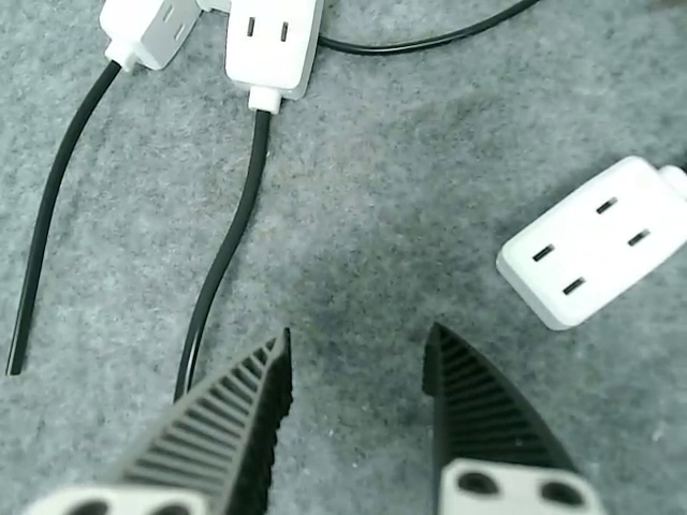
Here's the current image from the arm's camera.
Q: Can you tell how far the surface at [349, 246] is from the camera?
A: About 0.164 m.
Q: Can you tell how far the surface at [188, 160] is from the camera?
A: About 0.182 m.
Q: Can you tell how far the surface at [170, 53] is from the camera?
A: About 0.187 m.
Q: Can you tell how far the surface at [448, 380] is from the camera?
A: About 0.106 m.
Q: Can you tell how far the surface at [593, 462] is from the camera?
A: About 0.137 m.
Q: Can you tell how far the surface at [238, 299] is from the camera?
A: About 0.169 m.
